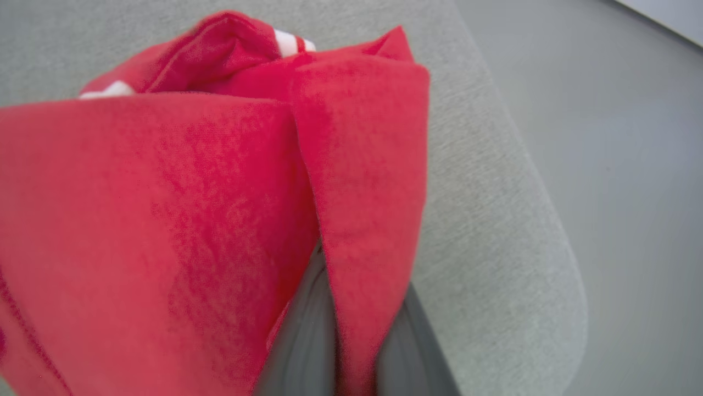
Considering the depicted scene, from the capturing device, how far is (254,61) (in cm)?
13.3

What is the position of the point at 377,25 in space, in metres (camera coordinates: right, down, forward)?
(0.016, -0.100, 0.158)

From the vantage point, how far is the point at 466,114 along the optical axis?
163mm

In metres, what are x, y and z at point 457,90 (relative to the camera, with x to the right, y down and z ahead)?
(0.066, -0.064, 0.164)

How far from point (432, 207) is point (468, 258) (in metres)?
0.036

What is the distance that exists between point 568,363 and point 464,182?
0.414ft

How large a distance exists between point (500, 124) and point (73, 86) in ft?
0.766

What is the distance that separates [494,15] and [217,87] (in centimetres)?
19.2

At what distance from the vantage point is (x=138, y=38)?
132 millimetres

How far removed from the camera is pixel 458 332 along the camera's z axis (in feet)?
0.480

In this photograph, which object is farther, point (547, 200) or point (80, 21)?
point (547, 200)

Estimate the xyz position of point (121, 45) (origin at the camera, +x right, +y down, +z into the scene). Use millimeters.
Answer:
(-116, -75, 130)

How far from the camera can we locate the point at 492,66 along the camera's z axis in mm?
176

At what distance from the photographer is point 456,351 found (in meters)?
0.144

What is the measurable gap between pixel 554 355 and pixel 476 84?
0.171 meters

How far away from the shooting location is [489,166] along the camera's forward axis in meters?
0.161

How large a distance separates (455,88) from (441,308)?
0.129m

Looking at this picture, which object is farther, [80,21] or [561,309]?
[561,309]

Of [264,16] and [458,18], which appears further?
[458,18]

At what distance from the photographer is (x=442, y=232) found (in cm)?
15.2

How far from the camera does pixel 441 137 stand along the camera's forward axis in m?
0.159
